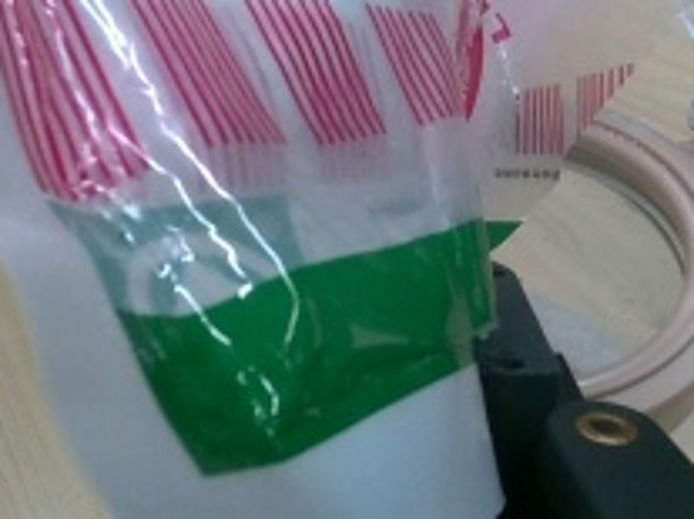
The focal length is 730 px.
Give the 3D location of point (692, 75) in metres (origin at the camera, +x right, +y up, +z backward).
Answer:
(0.141, 0.075, -0.291)

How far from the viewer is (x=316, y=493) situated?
62 mm

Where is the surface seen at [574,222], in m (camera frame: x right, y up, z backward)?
(0.079, 0.013, -0.249)

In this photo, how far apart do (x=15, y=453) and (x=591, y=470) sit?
20.5 cm

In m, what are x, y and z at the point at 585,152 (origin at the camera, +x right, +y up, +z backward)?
(0.049, 0.022, -0.149)

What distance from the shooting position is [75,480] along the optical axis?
21.5 centimetres

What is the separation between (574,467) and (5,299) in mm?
246

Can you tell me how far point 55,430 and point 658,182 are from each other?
0.19 metres

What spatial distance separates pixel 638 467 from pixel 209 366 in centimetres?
3.9

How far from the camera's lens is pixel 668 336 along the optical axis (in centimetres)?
11.6

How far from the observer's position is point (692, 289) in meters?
0.12

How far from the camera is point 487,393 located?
78 mm

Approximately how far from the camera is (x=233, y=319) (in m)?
0.06

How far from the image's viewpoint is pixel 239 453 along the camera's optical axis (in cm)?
6.0

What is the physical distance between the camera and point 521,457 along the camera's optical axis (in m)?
0.08

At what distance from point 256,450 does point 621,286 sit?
0.640ft

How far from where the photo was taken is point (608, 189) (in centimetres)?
15.0

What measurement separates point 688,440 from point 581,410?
5.70 inches
